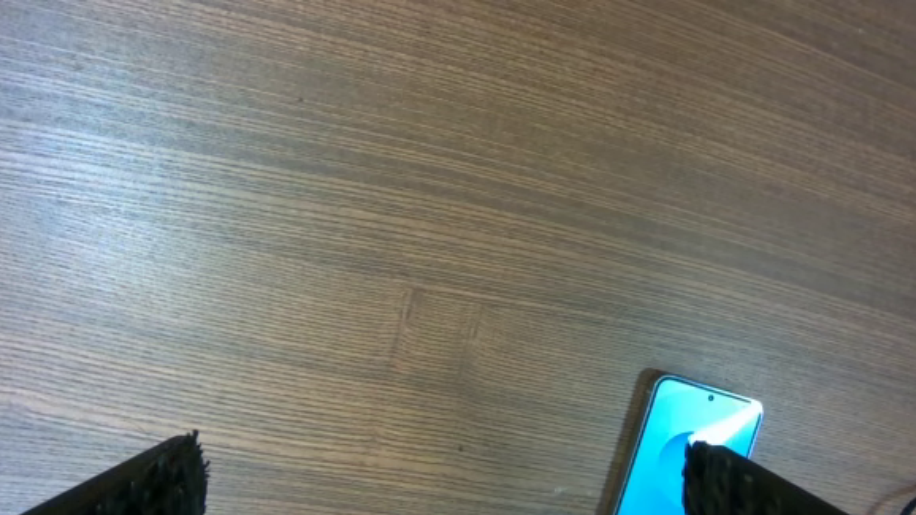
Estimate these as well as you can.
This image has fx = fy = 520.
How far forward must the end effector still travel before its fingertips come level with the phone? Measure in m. about 0.16 m
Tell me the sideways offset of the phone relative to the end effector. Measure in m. 0.14 m to the right
